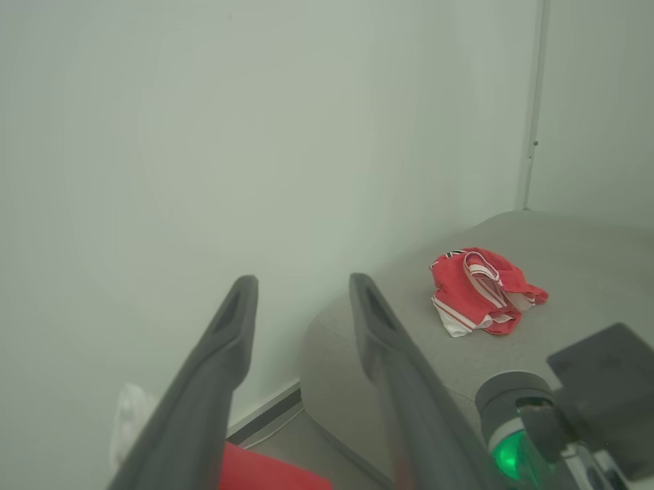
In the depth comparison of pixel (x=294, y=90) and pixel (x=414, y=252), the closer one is pixel (x=294, y=90).
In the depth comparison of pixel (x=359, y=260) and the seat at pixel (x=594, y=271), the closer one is the seat at pixel (x=594, y=271).
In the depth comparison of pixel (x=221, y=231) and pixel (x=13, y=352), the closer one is pixel (x=13, y=352).
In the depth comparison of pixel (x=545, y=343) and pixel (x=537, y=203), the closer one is pixel (x=545, y=343).
